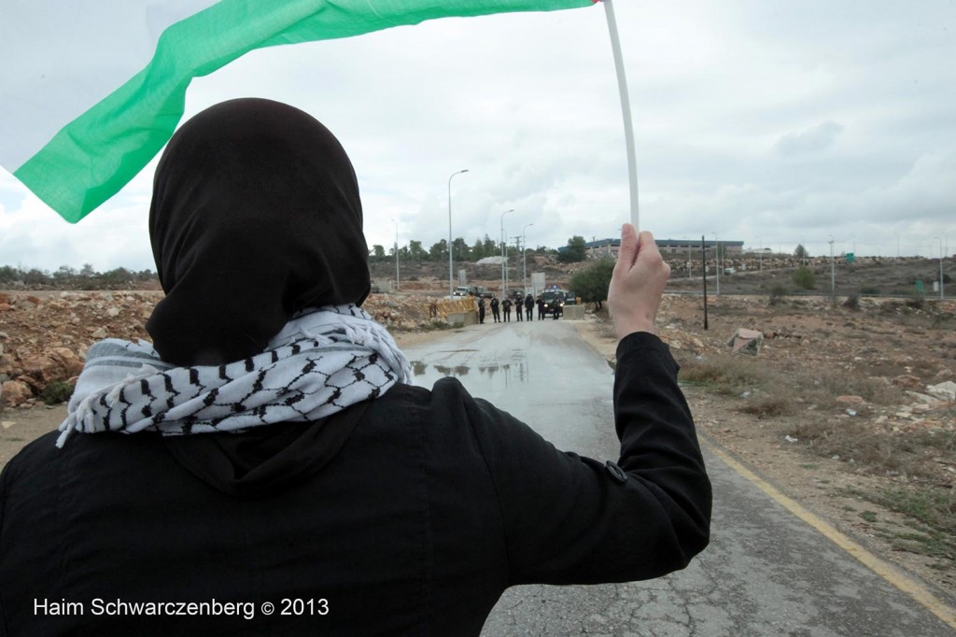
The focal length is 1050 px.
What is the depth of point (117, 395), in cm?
114.7
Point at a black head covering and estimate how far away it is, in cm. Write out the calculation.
Position in the image: (251, 231)
Edges: (203, 362), (295, 108)
Size in pixels = sqrt((295 - 203)^2 + (362 - 108)^2) = 270 px
True size: about 29.9 cm
Distance from the camera = focal length * true size / size in pixels = 1050 * 29.9 / 270 = 116.3 cm
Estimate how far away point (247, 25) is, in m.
1.442
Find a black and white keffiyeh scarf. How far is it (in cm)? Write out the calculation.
Position in the image: (240, 389)
Edges: (68, 405), (403, 354)
Size in pixels = sqrt((403 - 68)^2 + (405 - 354)^2) = 339 px
True size: about 37.2 cm
Distance from the camera = focal length * true size / size in pixels = 1050 * 37.2 / 339 = 115.2 cm
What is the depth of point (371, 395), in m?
1.158
